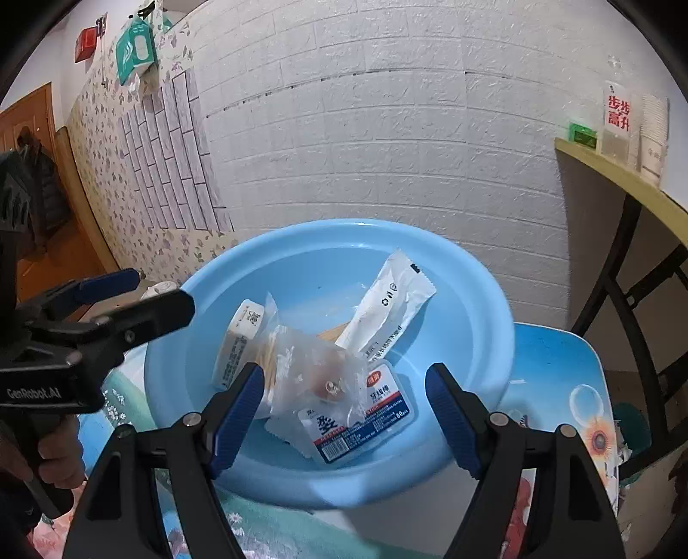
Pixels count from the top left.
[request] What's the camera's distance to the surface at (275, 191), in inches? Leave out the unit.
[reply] 26.1
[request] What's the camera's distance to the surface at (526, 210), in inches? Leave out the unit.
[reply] 17.8
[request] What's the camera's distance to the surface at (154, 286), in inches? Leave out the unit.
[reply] 40.7
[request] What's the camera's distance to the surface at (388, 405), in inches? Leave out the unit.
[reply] 6.6
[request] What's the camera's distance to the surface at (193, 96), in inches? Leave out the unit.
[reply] 20.4
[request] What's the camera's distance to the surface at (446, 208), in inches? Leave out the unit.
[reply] 21.0
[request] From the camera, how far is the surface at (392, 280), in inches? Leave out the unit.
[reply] 8.1
